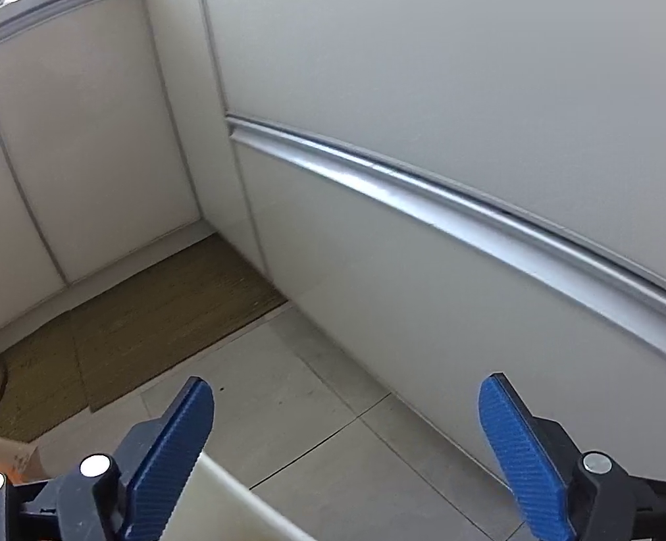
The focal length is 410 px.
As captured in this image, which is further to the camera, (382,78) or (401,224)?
(401,224)

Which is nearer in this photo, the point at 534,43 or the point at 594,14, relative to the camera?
the point at 594,14

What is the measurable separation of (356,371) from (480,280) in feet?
1.37

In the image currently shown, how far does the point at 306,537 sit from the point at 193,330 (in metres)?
0.63

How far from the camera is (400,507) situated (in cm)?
46.4

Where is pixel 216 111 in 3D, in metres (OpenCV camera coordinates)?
(-0.183, -0.249, 0.585)

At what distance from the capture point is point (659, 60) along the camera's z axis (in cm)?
11.7

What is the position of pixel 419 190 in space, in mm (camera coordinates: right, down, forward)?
(64, -60, 295)

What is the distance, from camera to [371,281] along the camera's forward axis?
428mm

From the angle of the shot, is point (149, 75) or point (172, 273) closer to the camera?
point (149, 75)

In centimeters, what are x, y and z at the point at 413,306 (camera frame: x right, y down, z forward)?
(7.7, 3.4, 38.1)

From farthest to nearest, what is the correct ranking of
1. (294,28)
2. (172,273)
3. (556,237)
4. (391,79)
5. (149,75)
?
(172,273) → (149,75) → (294,28) → (391,79) → (556,237)

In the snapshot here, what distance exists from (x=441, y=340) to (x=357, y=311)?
146 mm

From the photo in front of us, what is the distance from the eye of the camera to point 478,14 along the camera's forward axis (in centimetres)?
18.4

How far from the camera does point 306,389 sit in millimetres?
650

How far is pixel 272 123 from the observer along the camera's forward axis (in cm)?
45.1

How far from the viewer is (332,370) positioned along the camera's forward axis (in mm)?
674

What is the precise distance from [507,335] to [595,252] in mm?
112

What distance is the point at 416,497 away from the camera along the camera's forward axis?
472 mm

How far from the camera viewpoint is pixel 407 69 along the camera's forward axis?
0.822 feet

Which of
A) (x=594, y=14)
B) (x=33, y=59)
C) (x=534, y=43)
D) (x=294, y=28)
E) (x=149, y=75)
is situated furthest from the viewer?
(x=149, y=75)

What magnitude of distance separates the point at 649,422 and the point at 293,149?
0.42 meters

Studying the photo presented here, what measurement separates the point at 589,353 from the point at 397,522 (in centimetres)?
36.4
